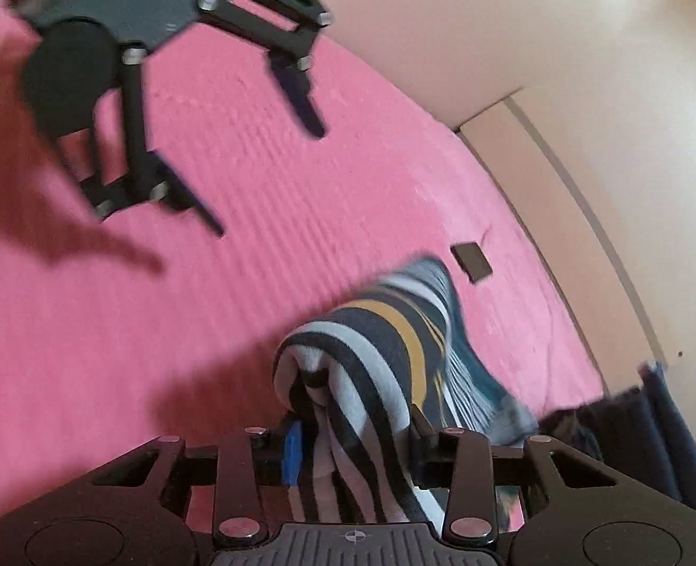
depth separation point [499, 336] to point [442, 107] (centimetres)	102.8
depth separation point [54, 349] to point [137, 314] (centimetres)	4.1
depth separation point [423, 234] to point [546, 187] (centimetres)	114.5
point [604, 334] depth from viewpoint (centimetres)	156.5
